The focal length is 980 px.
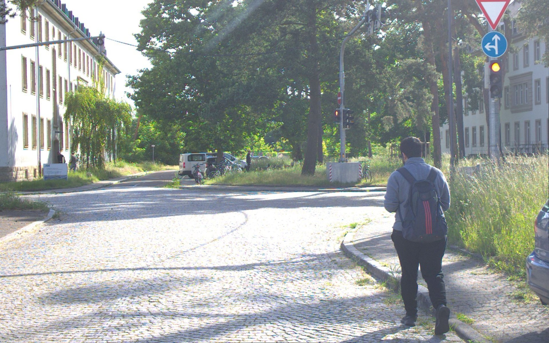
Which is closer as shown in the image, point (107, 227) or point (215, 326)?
point (215, 326)

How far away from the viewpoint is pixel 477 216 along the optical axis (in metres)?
15.4

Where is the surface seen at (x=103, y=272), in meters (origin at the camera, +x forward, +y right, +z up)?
(13.09, -2.26, -1.38)

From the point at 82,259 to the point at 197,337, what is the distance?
6876 millimetres

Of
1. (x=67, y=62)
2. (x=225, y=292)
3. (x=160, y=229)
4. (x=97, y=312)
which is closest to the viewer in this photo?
(x=97, y=312)

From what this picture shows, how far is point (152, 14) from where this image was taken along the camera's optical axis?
6629 cm

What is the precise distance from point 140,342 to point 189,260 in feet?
20.4

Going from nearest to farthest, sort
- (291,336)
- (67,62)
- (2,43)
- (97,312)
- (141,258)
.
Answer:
(291,336) → (97,312) → (141,258) → (2,43) → (67,62)

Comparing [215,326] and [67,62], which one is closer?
[215,326]

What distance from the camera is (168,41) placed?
217ft

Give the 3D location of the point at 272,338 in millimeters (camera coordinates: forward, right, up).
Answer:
(8383, 1, -1453)

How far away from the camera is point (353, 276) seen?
12869 millimetres

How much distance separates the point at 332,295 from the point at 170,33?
2109 inches

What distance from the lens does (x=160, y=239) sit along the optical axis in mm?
18118

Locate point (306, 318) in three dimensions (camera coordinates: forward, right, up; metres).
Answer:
(9.38, 0.33, -1.43)

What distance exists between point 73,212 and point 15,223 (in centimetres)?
487

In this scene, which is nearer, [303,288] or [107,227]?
[303,288]

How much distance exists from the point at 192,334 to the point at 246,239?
9.43 metres

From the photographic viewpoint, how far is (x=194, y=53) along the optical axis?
61230mm

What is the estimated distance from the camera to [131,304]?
10.3m

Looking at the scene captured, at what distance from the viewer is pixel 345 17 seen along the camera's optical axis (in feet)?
150

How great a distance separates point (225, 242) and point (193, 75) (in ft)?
164

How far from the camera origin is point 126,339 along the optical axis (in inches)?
330
